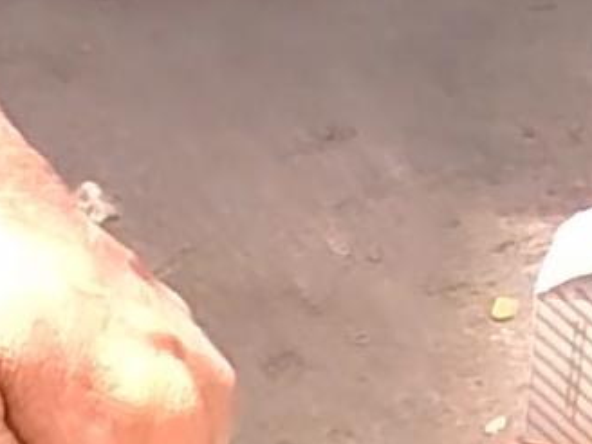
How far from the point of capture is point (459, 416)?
667 millimetres

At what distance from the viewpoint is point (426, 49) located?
40.53 inches

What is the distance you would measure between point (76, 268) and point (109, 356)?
2.0 centimetres

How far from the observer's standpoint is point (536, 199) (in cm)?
82.7

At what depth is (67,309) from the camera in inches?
8.79

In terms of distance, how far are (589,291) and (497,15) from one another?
604 mm

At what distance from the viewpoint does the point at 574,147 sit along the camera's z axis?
88.6 centimetres

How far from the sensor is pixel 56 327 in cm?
22.1

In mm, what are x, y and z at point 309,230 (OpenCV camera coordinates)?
(9, 5, 806)

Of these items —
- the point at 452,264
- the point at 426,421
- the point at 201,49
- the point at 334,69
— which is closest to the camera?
the point at 426,421

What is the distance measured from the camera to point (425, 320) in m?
0.741

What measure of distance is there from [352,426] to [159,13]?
24.97 inches

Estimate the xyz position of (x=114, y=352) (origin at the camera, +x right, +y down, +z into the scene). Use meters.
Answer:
(-0.033, 0.023, 0.224)

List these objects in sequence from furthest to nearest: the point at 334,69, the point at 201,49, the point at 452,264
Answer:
1. the point at 201,49
2. the point at 334,69
3. the point at 452,264

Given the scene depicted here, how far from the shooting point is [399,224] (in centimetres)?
82.6

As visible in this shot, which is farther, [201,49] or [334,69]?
[201,49]

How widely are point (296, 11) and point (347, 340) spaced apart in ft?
1.555

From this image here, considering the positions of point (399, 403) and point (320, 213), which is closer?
point (399, 403)

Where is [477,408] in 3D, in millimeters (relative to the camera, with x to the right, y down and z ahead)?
(97, 99, 671)

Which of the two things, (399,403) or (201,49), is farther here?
(201,49)

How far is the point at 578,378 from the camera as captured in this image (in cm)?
56.7

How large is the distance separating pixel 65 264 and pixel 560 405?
39.2 cm

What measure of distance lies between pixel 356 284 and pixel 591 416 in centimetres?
22.2
